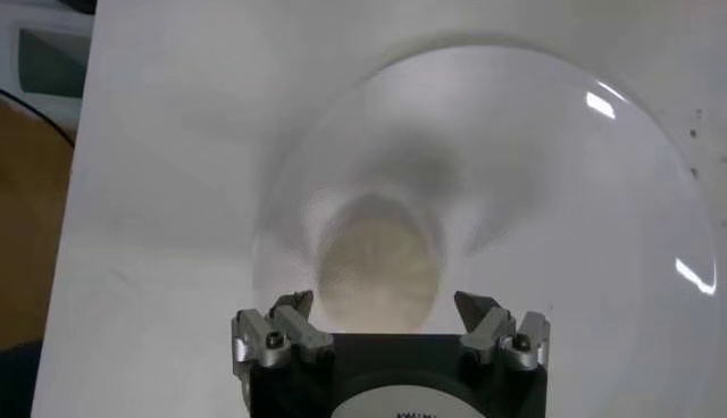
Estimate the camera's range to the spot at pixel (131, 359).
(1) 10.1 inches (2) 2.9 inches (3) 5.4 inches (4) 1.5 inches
1

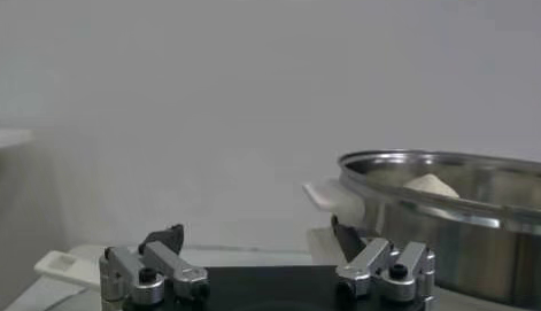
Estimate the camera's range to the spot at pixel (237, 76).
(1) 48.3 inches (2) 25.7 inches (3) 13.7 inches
2

